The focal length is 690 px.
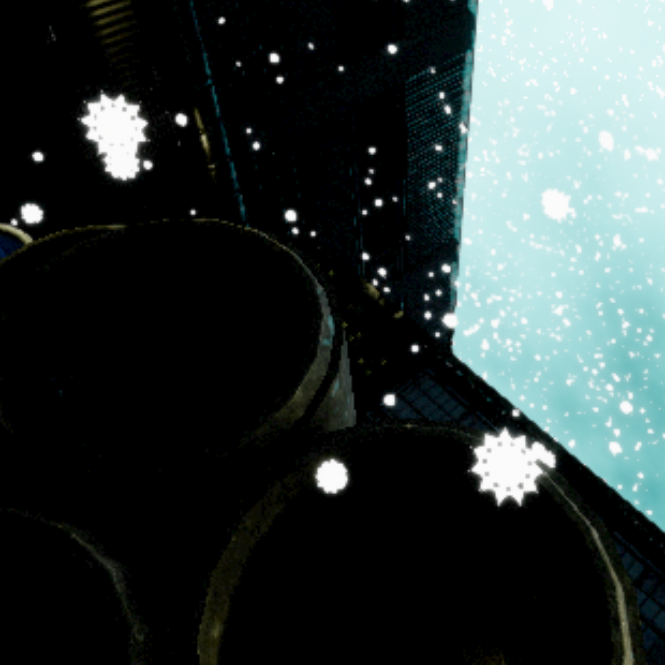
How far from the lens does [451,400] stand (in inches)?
480

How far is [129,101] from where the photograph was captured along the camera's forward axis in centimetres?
1361

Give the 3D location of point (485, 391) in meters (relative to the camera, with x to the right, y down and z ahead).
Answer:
(2.80, 1.07, 11.92)

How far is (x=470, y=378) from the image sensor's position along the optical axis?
39.8 feet

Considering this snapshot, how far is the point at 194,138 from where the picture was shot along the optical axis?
13.2 m

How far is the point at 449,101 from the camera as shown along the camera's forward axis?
19.2 meters

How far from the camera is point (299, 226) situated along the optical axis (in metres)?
18.5

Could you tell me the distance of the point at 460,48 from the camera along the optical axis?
17.8 meters

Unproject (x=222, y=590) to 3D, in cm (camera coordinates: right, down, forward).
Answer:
(-48, 120, 330)

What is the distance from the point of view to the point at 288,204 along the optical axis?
17.7 m

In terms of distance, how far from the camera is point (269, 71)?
1502cm

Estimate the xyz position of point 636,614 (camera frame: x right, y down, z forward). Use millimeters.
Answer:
(1372, 1272, 2891)
